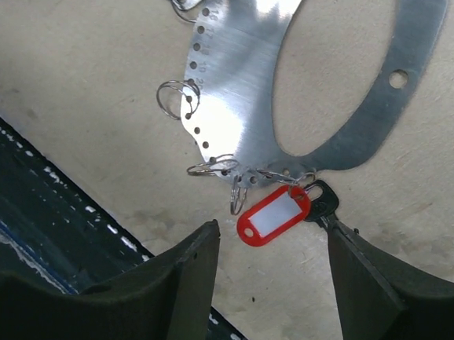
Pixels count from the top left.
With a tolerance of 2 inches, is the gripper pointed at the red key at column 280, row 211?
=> Yes
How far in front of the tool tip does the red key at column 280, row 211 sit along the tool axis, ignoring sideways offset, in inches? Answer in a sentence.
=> In the gripper's forward direction, the gap from the tips to the red key at column 280, row 211 measures 1 inch.
